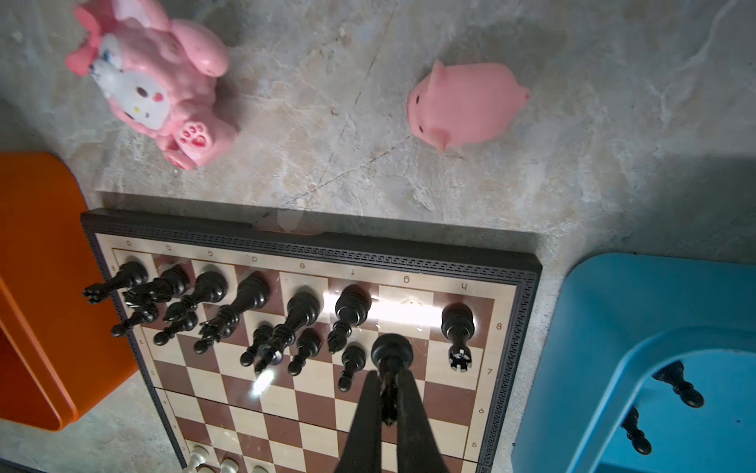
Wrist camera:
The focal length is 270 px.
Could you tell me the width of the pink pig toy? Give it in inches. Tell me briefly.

1.5 inches, roughly.

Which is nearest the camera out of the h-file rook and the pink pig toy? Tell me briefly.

The pink pig toy.

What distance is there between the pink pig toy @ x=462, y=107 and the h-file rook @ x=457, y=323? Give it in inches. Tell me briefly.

Roughly 3.9 inches in a straight line.

